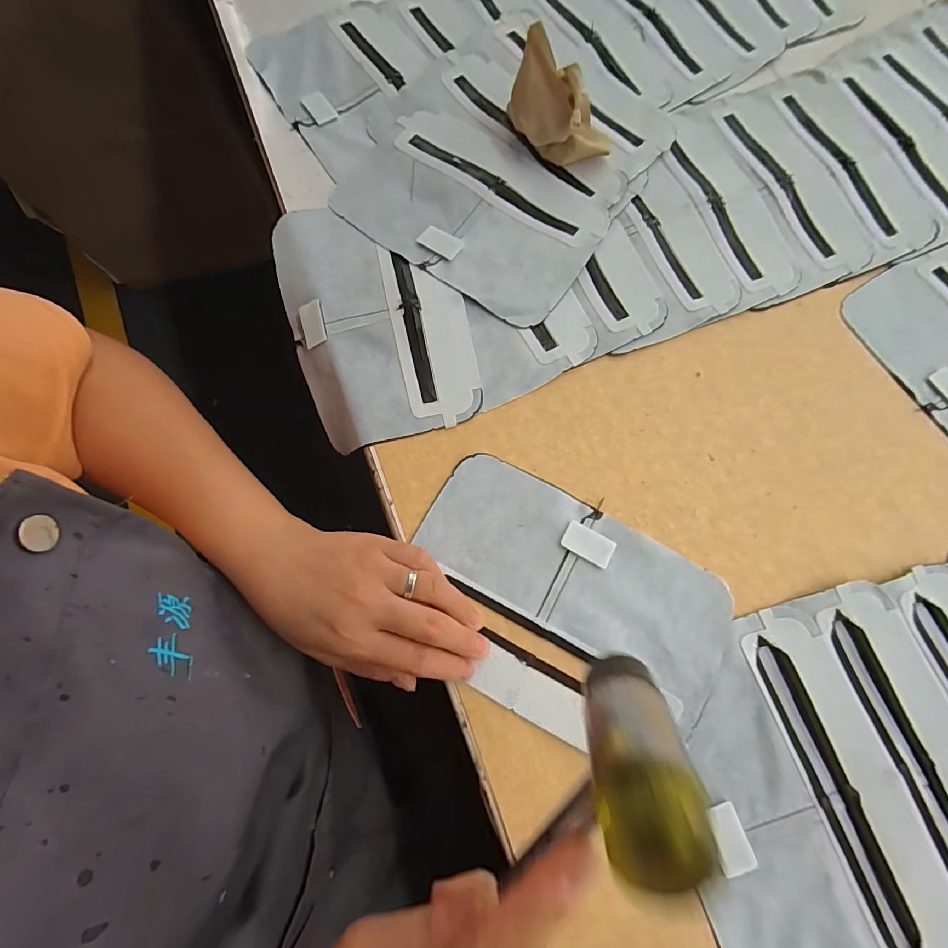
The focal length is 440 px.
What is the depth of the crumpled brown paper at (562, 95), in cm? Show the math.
Edge pixels: (531, 24), (587, 159)
Physical size ≈ 11.0 cm
Size in pixels = √((587 − 531)² + (159 − 24)²) = 146 px
Depth = focal length × physical size ÷ size in pixels = 440 × 11.0 ÷ 146 = 33.2 cm
